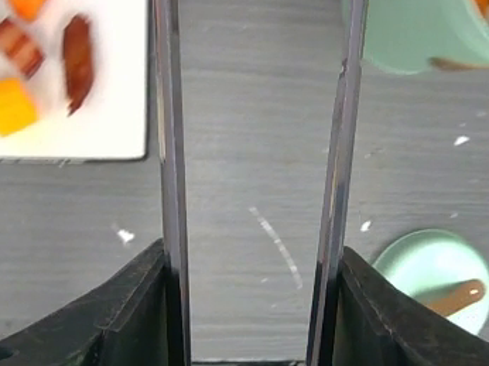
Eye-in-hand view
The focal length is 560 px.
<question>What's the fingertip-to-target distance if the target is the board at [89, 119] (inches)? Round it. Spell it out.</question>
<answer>Ten inches</answer>
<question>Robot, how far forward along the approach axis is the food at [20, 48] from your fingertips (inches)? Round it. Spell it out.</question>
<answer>Eight inches</answer>
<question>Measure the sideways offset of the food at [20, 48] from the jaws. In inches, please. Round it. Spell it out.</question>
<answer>Left by six inches</answer>
